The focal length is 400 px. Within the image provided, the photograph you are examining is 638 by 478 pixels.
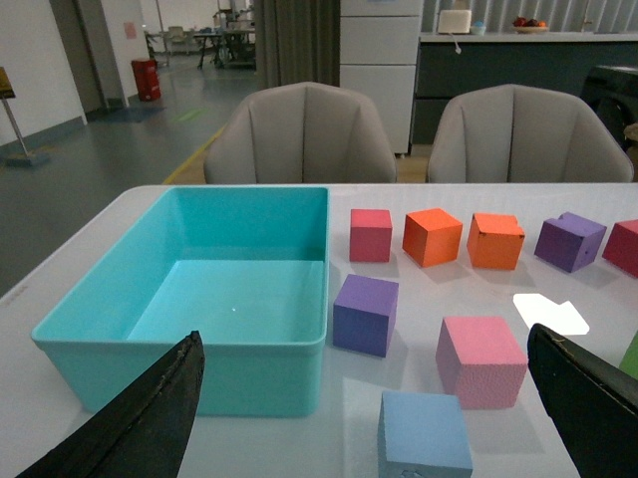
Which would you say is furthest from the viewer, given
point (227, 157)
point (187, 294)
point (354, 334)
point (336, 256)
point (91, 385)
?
point (227, 157)

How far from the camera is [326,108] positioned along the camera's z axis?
100.5 cm

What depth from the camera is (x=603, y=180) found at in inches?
37.14

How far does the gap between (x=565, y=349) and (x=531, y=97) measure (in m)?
1.13

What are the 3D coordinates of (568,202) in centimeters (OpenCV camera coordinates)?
(49.1, -8.3, 77.6)

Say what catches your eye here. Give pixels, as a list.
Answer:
- turquoise bin (249, 377)

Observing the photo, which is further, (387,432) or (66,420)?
(66,420)

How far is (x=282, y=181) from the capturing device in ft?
3.46

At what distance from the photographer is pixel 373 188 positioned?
840 mm

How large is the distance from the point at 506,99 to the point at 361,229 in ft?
2.38

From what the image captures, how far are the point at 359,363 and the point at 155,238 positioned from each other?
312mm

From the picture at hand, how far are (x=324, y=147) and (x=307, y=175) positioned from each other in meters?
0.09

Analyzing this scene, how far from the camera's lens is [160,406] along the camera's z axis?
77 millimetres

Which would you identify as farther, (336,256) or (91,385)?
(336,256)

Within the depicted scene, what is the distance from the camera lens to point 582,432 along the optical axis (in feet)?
0.27

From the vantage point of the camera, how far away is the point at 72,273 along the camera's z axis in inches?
22.79

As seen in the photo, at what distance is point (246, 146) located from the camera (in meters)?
1.01

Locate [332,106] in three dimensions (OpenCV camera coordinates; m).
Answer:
(0.034, -0.351, 1.002)
